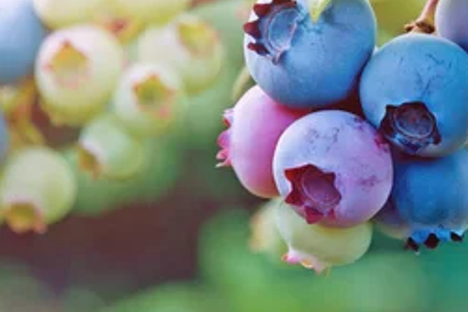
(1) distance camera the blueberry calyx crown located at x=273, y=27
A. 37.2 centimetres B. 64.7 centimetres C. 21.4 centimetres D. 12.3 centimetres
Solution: C. 21.4 centimetres
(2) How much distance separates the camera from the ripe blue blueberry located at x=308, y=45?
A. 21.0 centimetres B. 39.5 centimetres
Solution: A. 21.0 centimetres
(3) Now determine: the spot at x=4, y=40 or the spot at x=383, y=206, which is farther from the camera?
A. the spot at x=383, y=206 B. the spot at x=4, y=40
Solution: B. the spot at x=4, y=40
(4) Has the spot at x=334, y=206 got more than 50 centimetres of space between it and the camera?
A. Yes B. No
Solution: B. No
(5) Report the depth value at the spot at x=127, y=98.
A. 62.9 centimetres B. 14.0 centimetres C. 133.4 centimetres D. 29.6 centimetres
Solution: D. 29.6 centimetres
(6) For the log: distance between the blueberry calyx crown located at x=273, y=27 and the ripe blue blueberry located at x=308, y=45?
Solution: 0.6 centimetres
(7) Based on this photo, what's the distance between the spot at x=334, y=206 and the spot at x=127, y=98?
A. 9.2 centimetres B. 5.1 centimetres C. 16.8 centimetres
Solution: A. 9.2 centimetres
